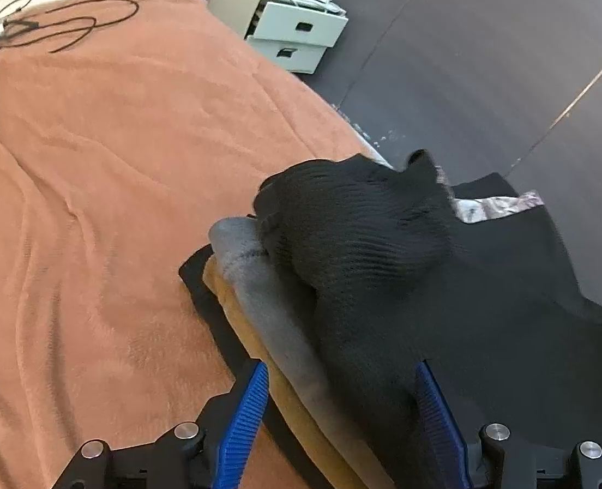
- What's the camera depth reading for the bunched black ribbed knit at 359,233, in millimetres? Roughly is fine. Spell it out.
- one hundred thirty-four millimetres
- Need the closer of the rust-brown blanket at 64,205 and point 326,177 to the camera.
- point 326,177
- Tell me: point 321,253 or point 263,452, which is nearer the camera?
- point 321,253
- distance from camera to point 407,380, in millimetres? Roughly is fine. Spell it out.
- one hundred seventeen millimetres
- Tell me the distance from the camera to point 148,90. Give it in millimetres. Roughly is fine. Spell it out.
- two hundred ninety millimetres
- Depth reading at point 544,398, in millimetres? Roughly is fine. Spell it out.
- one hundred thirty-seven millimetres
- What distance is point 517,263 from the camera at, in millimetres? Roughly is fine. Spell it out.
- two hundred six millimetres
